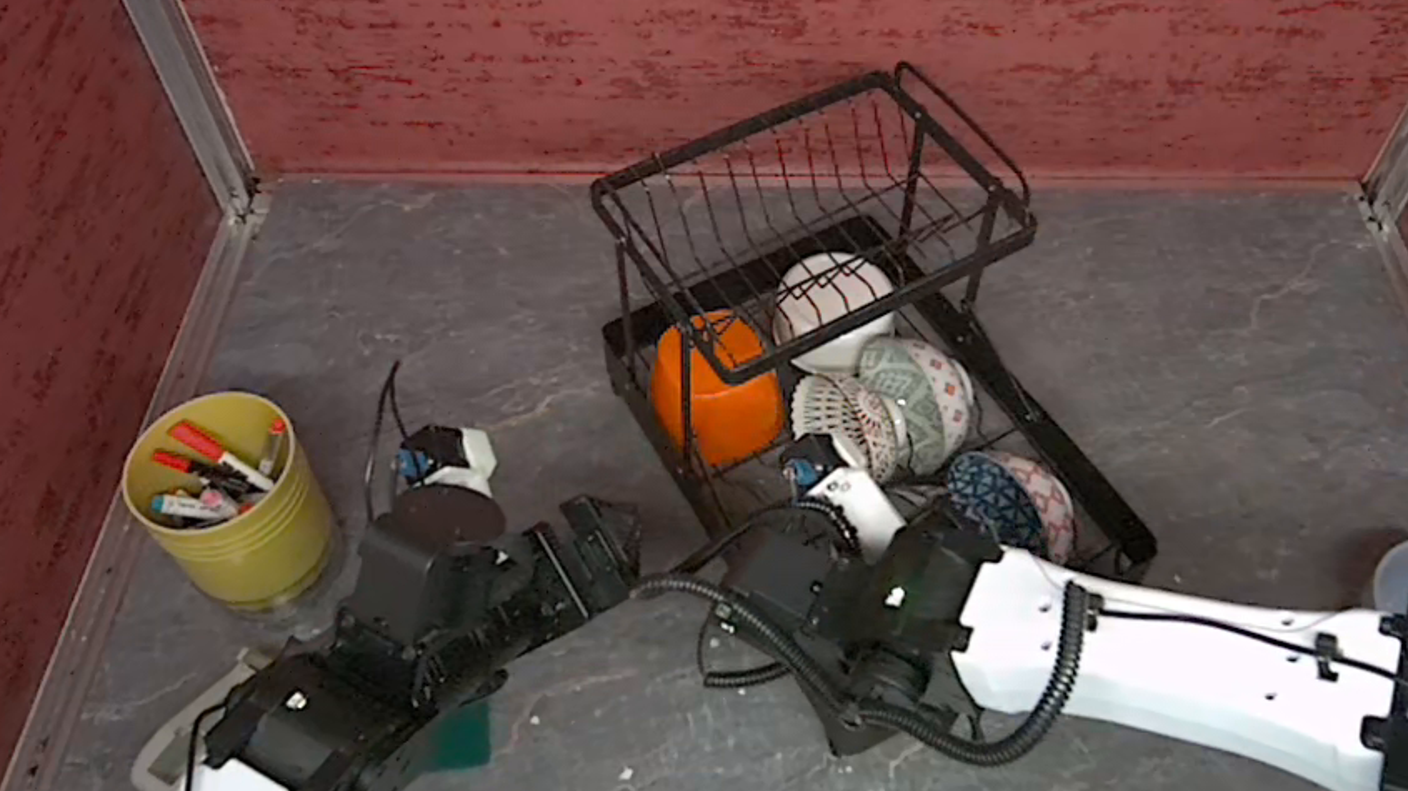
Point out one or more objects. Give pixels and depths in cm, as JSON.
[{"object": "white ceramic bowl", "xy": [835, 303], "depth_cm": 81.3}, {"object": "orange plastic bowl", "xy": [715, 393], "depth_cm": 95.1}, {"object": "grey green patterned bowl", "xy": [932, 397], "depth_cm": 93.5}, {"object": "green sponge cloth", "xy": [465, 735], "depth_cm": 87.9}]
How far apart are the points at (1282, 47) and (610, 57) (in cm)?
63.8
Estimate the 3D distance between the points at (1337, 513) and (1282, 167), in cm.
42.3
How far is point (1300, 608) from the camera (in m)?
0.50
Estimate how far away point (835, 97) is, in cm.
96.3
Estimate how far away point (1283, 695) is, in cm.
47.5
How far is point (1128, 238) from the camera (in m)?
1.20
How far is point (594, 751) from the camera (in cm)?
87.2
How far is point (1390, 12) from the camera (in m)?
1.12
